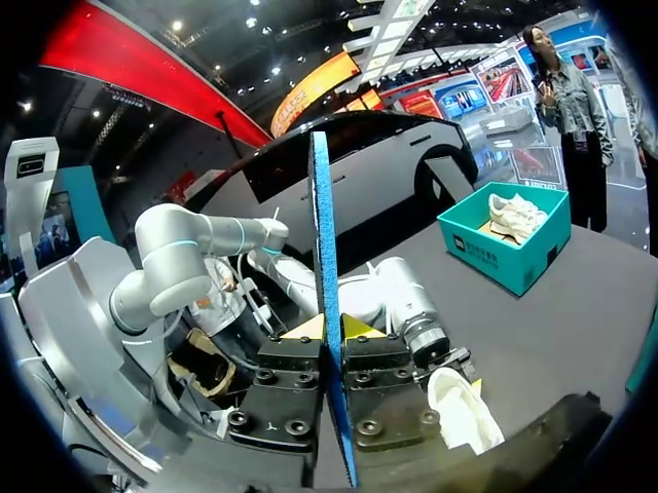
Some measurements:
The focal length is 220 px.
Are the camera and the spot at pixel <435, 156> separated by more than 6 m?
Nope.

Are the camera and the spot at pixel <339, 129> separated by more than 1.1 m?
Yep.

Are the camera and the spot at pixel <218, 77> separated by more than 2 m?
Yep.

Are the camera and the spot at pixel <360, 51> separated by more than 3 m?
Yep.

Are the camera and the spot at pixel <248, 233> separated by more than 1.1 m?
Nope.

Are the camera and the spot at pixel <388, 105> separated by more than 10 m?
Nope.

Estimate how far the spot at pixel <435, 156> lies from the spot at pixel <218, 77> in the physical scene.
5.23 m.

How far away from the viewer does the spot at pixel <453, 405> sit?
0.23 m.

